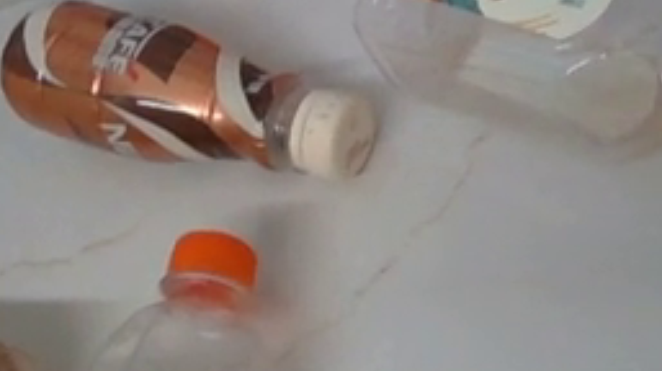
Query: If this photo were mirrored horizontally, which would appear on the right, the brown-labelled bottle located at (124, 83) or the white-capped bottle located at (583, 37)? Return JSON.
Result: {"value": "the brown-labelled bottle"}
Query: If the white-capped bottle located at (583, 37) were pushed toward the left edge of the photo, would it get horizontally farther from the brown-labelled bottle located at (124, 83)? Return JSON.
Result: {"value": "no"}
